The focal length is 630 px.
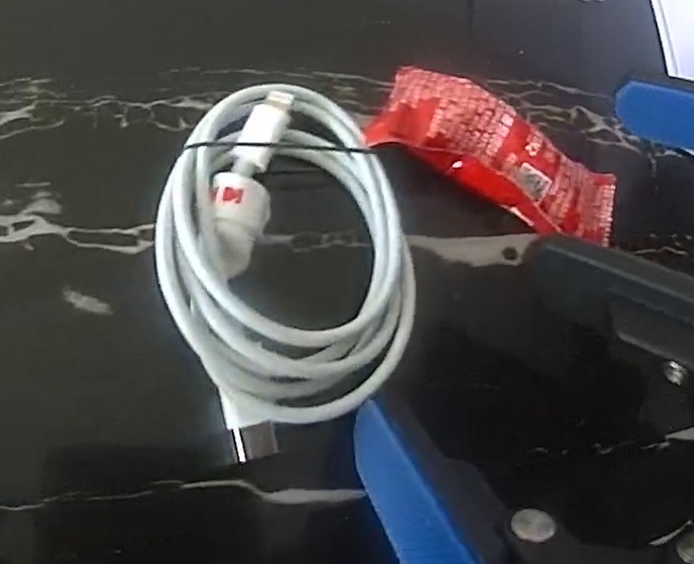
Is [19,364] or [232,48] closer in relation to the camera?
[19,364]

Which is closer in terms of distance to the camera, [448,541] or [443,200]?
[448,541]

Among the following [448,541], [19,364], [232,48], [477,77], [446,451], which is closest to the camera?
[448,541]

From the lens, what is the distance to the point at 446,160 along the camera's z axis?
15.1 cm

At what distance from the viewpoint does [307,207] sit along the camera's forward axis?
0.145m

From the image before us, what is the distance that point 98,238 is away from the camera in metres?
0.127

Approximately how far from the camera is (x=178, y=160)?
139 mm

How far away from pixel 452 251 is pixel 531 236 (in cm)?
2.5

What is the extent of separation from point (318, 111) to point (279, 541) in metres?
0.098

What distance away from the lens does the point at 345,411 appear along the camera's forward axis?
0.126 meters

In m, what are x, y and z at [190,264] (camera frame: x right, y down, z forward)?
(-0.030, -0.003, 0.117)

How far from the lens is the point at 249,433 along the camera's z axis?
0.401ft

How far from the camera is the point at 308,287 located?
0.138 m

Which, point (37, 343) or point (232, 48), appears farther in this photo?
point (232, 48)

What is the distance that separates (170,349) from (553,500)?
0.317 ft

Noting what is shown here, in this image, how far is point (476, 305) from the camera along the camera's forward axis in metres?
0.149

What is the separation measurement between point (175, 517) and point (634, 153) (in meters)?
0.170

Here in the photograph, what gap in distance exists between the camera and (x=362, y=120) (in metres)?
0.158

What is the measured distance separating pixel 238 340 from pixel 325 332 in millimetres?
17

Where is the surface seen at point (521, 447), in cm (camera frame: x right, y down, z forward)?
(4.3, 3.8, 14.0)

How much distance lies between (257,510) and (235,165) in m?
0.073

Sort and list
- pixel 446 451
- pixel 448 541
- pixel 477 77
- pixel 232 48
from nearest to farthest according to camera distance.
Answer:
pixel 448 541
pixel 446 451
pixel 232 48
pixel 477 77

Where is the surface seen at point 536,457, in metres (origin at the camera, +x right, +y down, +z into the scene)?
(0.047, 0.041, 0.141)
